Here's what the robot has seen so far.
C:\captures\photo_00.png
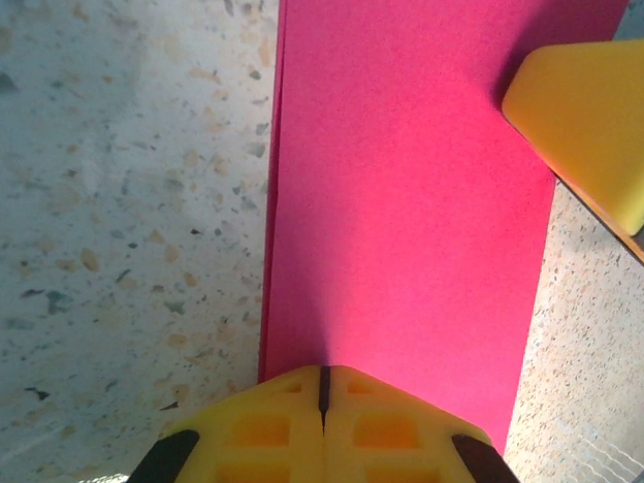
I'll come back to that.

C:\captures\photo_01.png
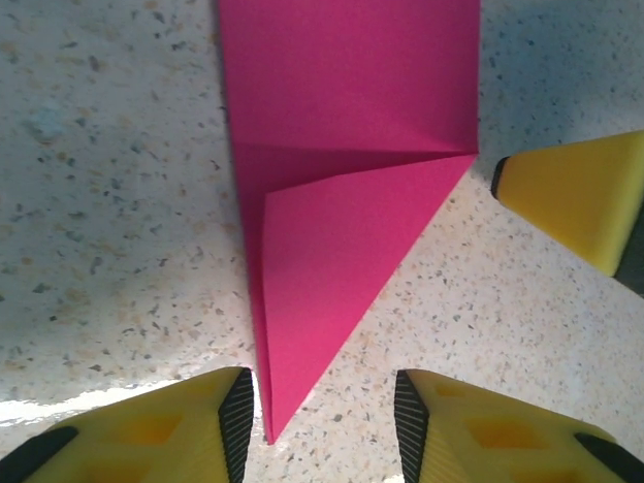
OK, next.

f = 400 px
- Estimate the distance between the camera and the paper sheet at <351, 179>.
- About 5.6 in.
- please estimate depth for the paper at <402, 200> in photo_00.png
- About 3.5 in.
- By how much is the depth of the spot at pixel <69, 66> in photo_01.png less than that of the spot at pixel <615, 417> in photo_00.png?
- 7.5 in.
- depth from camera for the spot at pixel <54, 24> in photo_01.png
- About 3.7 in.
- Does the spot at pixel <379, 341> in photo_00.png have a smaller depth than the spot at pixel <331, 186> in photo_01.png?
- Yes.
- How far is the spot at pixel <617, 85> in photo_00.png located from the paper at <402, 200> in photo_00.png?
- About 1.7 in.
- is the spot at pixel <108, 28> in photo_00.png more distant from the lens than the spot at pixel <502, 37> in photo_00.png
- No.
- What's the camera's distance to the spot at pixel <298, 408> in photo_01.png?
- About 5.9 in.
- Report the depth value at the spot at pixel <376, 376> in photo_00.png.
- About 4.1 in.
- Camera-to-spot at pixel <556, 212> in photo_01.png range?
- About 4.4 in.
